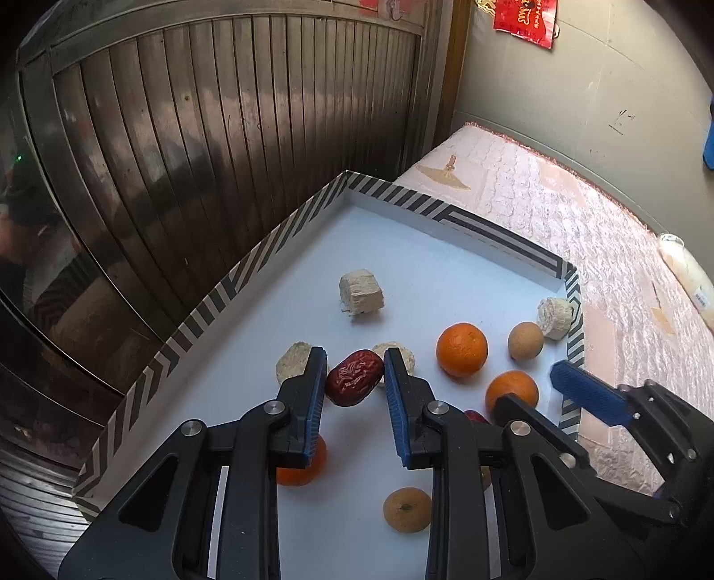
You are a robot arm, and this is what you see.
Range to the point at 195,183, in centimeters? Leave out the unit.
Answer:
19.7
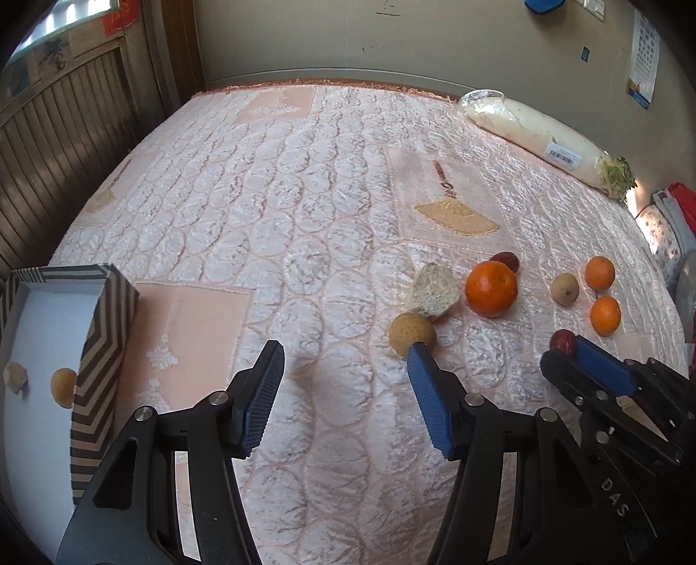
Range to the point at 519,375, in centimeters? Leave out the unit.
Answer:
13.2
